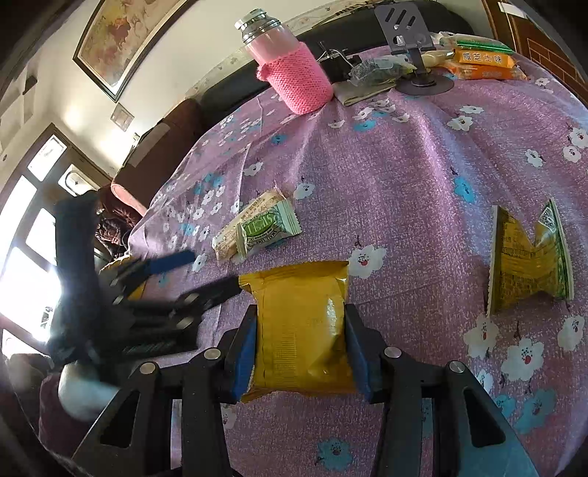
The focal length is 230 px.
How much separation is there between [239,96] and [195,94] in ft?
1.863

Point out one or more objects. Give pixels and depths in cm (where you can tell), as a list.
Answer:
- yellow snack packet (303, 323): 10.4 cm
- cracker packet (250, 220): 18.2 cm
- dark bag (375, 70): 21.4 cm
- grey phone stand (412, 40)
- yellow-green crumpled packet (529, 264)
- pink knit-sleeved bottle (290, 70): 23.0 cm

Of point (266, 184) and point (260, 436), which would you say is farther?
point (266, 184)

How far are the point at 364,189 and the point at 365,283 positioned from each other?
75mm

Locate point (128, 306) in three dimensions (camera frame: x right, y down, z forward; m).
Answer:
(-0.106, 0.033, 0.107)

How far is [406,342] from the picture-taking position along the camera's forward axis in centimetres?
10.1

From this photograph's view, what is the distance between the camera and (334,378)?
3.67 inches

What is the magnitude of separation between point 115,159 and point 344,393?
347.0cm

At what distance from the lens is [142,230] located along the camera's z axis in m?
0.368

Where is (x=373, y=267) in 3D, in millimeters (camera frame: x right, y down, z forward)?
(44, 9, 131)

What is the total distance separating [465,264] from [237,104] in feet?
5.239

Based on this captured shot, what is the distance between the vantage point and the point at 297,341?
0.327 feet

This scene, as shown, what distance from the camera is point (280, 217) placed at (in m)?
0.174

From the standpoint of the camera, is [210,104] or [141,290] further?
[210,104]

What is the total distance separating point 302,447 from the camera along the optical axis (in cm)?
9.5

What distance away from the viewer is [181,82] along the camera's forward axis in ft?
4.179

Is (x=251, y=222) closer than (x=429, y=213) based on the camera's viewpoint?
No

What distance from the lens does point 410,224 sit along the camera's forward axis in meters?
0.131
